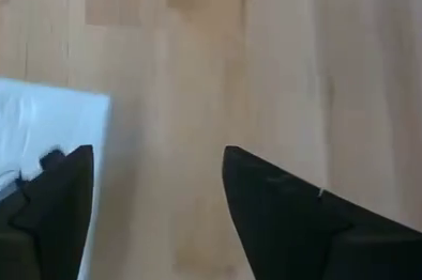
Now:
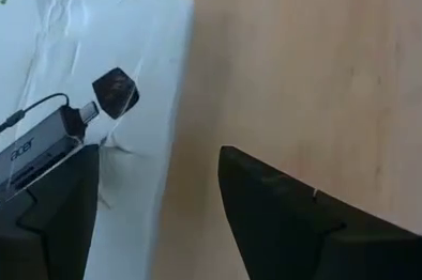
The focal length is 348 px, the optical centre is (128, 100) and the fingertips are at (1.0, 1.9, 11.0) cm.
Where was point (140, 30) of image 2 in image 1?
[72, 119]
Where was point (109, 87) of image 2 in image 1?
[50, 162]
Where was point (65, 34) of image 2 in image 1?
[19, 125]
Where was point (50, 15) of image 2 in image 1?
[8, 111]
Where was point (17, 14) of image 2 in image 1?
out of view
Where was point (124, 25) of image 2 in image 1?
[60, 117]
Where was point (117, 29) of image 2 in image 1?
[55, 121]
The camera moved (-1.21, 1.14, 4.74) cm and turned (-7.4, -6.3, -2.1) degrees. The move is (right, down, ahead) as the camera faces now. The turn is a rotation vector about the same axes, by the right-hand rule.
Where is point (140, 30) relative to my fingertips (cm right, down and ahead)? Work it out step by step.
Match in image 1: (72, 119)
Lens distortion: small
Corrected for the turn = (72, 119) rotated by (7.4, 6.3, 2.1) degrees = (111, 73)
Parallax in y = 73 - 30 = 43 px
Pixels from centre = 73 - 100 = -27 px
Depth = (focal length * move down - pixels from centre * move ahead) / parallax = (348 * 1.14 - (-27) * 4.74) / 43 = (396.72 - (-127.98)) / 43 = 524.7 / 43 = 12.2 cm
Right of the camera = (x - centre x) * depth / focal length = (140 - 128) * 12.2 / 348 = 0.4 cm
Down from the camera = (y - centre y) * depth / focal length = (30 - 100) * 12.2 / 348 = -2.5 cm
From the fingertips = (right, down, depth) - fingertips = (0.4, -2.5, 12.2) - (1.0, 1.9, 11.0) = (-0.6, -4.4, 1.2) cm
Would closing now pinch that exact spot? no
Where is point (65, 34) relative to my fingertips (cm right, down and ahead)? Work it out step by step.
Match in image 1: (19, 125)
Lens distortion: small
Corrected for the turn = (19, 125) rotated by (7.4, 6.3, 2.1) degrees = (60, 77)
Parallax in y = 77 - 34 = 43 px
Pixels from centre = 77 - 100 = -23 px
Depth = (focal length * move down - pixels from centre * move ahead) / parallax = (348 * 1.14 - (-23) * 4.74) / 43 = (396.72 - (-109.02)) / 43 = 505.74 / 43 = 11.8 cm
Right of the camera = (x - centre x) * depth / focal length = (65 - 128) * 11.8 / 348 = -2.1 cm
Down from the camera = (y - centre y) * depth / focal length = (34 - 100) * 11.8 / 348 = -2.2 cm
From the fingertips = (right, down, depth) - fingertips = (-2.1, -2.2, 11.8) - (1.0, 1.9, 11.0) = (-3.1, -4.1, 0.8) cm
Would closing now pinch that exact spot? no
